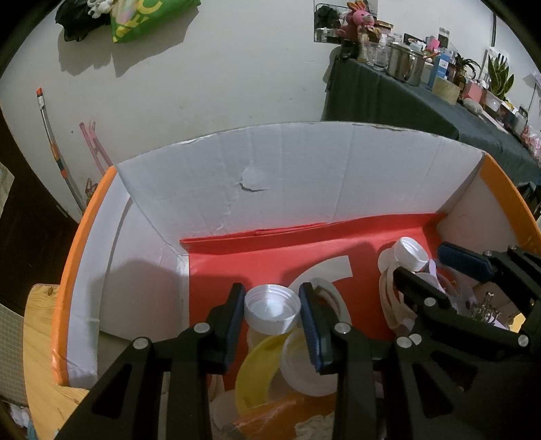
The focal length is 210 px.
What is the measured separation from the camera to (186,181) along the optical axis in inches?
4.43

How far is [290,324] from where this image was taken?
0.337 ft

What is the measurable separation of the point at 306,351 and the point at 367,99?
756mm

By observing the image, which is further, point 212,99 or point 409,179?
point 212,99

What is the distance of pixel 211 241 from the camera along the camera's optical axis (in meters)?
0.155

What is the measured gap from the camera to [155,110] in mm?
750

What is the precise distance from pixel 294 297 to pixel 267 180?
2.76 inches

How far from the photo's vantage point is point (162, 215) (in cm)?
12.8

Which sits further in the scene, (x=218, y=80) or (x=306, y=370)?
(x=218, y=80)

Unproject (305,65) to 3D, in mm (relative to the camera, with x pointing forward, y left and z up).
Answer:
(720, -148, 672)

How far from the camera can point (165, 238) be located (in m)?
0.145

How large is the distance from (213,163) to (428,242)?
21.1cm

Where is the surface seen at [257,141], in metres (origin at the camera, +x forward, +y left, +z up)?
(0.102, 0.007, 0.040)

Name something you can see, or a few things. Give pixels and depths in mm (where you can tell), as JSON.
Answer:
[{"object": "white screw cap", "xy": [271, 311], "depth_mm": 106}, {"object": "wooden tabletop", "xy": [40, 350]}]

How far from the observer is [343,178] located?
127mm

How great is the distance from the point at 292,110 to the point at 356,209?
913 mm

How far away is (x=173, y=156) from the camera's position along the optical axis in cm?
9.8

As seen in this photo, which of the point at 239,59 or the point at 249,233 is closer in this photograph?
the point at 249,233
